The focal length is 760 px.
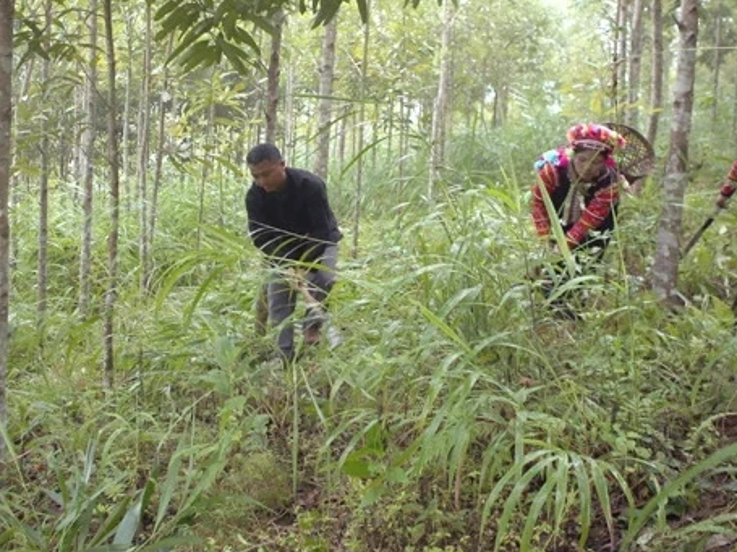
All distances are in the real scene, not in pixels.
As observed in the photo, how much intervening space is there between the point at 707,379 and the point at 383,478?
125 cm

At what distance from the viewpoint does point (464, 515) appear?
240 cm

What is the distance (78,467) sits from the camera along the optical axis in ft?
8.83

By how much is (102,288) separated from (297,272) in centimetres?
94

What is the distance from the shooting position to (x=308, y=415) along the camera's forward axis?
10.0ft

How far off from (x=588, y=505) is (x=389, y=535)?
622 millimetres

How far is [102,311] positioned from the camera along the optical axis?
3290 millimetres

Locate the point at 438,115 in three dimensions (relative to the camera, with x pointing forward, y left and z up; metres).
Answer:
(7.51, -0.68, 1.58)

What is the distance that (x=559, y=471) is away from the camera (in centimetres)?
218

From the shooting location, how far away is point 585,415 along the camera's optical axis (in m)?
2.44

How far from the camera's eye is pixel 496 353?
280 centimetres

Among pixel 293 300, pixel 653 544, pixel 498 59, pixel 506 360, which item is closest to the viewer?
pixel 653 544

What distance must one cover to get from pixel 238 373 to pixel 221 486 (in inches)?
16.4

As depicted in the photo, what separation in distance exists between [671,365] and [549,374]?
0.55 meters

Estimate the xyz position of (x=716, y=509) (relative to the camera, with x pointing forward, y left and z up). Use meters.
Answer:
(2.34, -1.01, -0.68)

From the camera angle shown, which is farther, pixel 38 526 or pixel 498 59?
pixel 498 59

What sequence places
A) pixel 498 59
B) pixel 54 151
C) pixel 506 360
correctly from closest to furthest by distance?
pixel 506 360 → pixel 54 151 → pixel 498 59

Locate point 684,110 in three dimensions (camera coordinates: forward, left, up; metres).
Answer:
(3.49, -1.40, 0.74)

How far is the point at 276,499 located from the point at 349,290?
0.95 metres

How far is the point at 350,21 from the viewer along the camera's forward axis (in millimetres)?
8404

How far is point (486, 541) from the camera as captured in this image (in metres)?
2.35

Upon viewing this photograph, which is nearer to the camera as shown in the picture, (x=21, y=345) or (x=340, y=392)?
(x=340, y=392)
